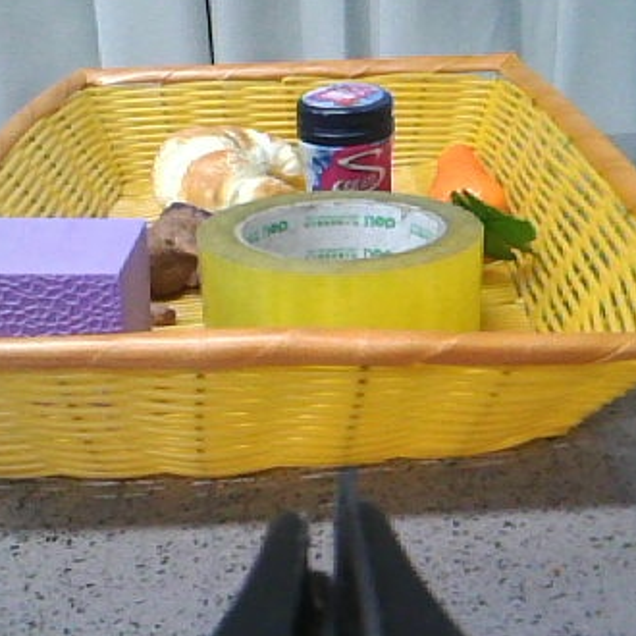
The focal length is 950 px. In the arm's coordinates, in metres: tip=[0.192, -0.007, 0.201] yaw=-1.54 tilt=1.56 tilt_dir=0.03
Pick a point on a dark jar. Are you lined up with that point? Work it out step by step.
Dark jar: pixel (342, 139)
Going straight down, the gripper lands: below the image
Gap right in the image ~ 0.008 m
Gap up in the image ~ 0.354 m
Image right, in the arm's axes = (cos(yaw), sin(yaw)) = (cos(-1.54), sin(-1.54)) = (0.031, -1.000)
Image up, in the arm's axes = (-sin(yaw), cos(yaw)) = (1.000, 0.031)
Move = gap right * image right + gap up * image up = 0.008 * (0.031, -1.000) + 0.354 * (1.000, 0.031) = (0.354, 0.003) m
Goal = tip + move = (0.192, -0.007) + (0.354, 0.003) = (0.546, -0.004) m
Distance to move = sqrt(0.354**2 + 0.003**2) = 0.354 m
Lined up (within 0.02 m)? 0.354 >= 0.02, so no
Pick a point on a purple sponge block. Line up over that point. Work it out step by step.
Purple sponge block: pixel (39, 278)
Going straight down, the gripper lands: below the image
Gap right in the image ~ -0.091 m
Gap up in the image ~ 0.186 m
Image right, in the arm's axes = (cos(yaw), sin(yaw)) = (cos(-1.54), sin(-1.54)) = (0.031, -1.000)
Image up, in the arm's axes = (-sin(yaw), cos(yaw)) = (1.000, 0.031)
Move = gap right * image right + gap up * image up = -0.091 * (0.031, -1.000) + 0.186 * (1.000, 0.031) = (0.183, 0.097) m
Goal = tip + move = (0.192, -0.007) + (0.183, 0.097) = (0.375, 0.090) m
Distance to move = sqrt(0.183**2 + 0.097**2) = 0.207 m
Lined up before the move (within 0.02 m)? 0.207 >= 0.02, so no
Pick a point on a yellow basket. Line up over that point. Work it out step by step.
Yellow basket: pixel (243, 392)
Going straight down, the gripper lands: below the image
Gap right in the image ~ -0.028 m
Gap up in the image ~ 0.145 m
Image right, in the arm's axes = (cos(yaw), sin(yaw)) = (cos(-1.54), sin(-1.54)) = (0.031, -1.000)
Image up, in the arm's axes = (-sin(yaw), cos(yaw)) = (1.000, 0.031)
Move = gap right * image right + gap up * image up = -0.028 * (0.031, -1.000) + 0.145 * (1.000, 0.031) = (0.144, 0.032) m
Goal = tip + move = (0.192, -0.007) + (0.144, 0.032) = (0.336, 0.025) m
Distance to move = sqrt(0.144**2 + 0.032**2) = 0.148 m
Lined up before the move (within 0.02 m)? 0.148 >= 0.02, so no
